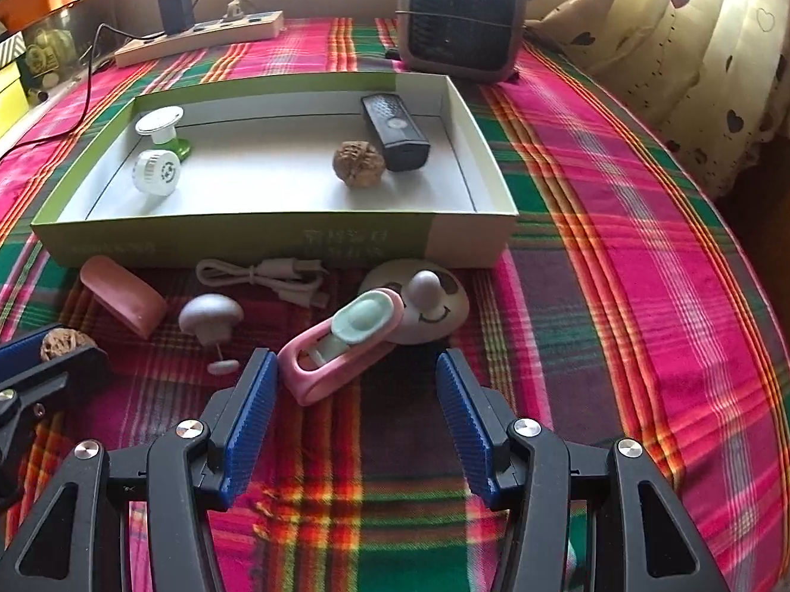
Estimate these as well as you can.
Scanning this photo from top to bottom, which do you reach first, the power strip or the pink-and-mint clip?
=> The power strip
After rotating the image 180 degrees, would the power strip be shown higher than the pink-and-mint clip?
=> No
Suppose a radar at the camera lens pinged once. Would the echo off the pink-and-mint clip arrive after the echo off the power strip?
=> No
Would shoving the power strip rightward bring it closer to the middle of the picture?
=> Yes
